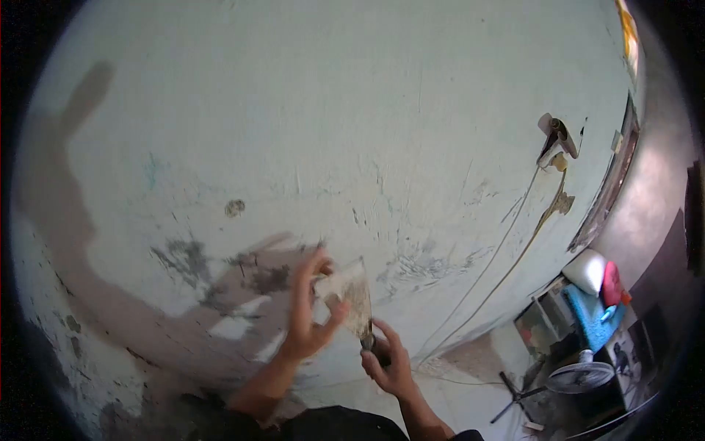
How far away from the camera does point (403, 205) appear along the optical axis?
305mm

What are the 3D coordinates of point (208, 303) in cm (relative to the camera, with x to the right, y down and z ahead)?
(-28.6, 16.3, 34.3)

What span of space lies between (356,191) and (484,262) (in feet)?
1.346

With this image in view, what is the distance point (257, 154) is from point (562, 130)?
459 millimetres

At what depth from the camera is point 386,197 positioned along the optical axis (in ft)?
0.947

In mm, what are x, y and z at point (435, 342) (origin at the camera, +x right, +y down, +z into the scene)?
(353, 562, 874)

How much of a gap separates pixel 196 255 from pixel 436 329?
31.74 inches

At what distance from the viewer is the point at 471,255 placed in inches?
17.50

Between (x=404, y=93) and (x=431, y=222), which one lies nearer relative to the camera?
(x=404, y=93)

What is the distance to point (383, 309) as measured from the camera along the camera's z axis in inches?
19.35

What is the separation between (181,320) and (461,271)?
0.662 m

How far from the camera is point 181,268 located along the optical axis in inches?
10.78

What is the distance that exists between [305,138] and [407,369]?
0.365 meters

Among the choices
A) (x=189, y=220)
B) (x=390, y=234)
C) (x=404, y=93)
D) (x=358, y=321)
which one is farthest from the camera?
(x=390, y=234)

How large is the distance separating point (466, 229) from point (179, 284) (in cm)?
52.8

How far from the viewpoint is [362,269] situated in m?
0.296

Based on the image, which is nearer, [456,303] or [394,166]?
[394,166]

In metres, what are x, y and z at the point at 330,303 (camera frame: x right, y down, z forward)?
(-0.034, 0.107, 0.270)

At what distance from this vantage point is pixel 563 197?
0.448m

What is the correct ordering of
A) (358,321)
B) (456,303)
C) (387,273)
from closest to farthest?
(358,321), (387,273), (456,303)

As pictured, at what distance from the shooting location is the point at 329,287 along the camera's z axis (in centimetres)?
27.0

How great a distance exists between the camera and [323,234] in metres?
0.302

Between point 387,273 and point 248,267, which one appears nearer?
point 248,267
